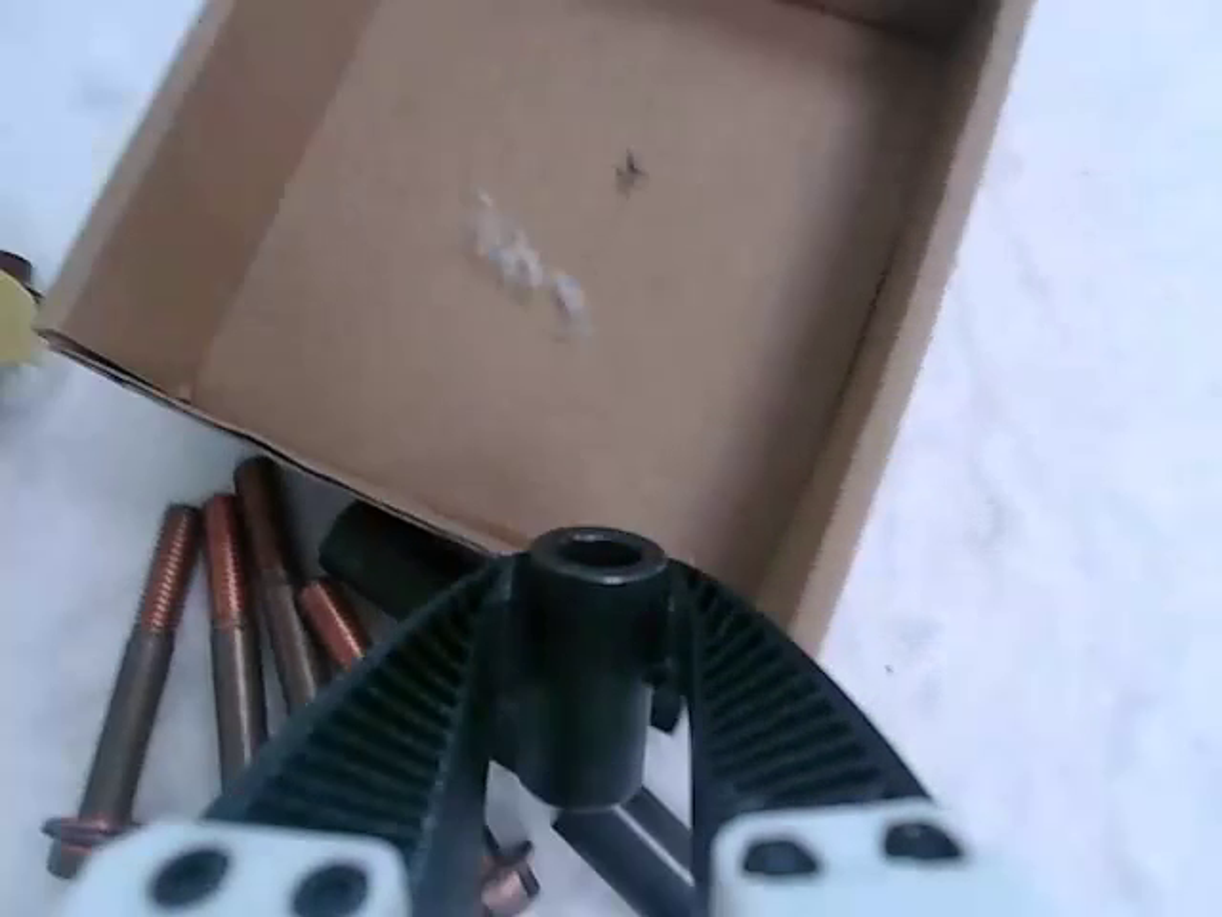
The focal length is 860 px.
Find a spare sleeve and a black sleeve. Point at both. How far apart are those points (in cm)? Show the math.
Spare sleeve: at (394, 553), depth ≈ 19.0 cm
Black sleeve: at (594, 669), depth ≈ 12.1 cm
Difference across the image ≈ 4.8 cm
Depth difference = 19.0 - 12.1 = 6.9 cm
Total distance = √(difference across the image² + depth difference²) = √(4.8² + 6.9²) = 8.4 cm
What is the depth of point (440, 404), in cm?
20.3
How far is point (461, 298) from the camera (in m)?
0.208
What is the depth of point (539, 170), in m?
0.214
